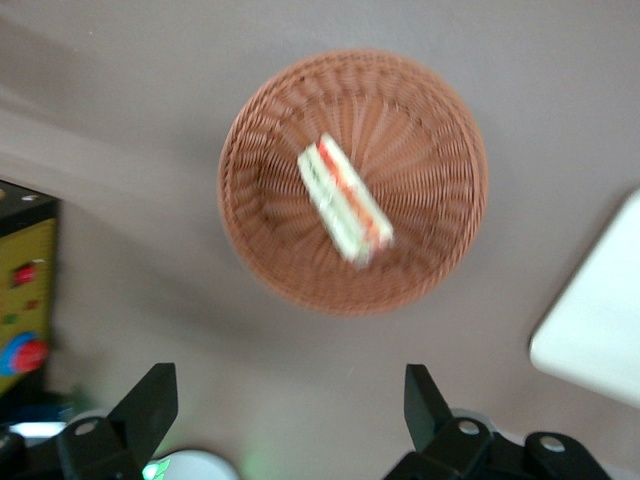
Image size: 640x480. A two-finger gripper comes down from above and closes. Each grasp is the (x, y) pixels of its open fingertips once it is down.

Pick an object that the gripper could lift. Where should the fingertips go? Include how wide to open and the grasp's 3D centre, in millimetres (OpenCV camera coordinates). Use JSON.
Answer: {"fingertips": [[327, 238], [384, 202]], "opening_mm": 66, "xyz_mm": [32, -24, 382]}

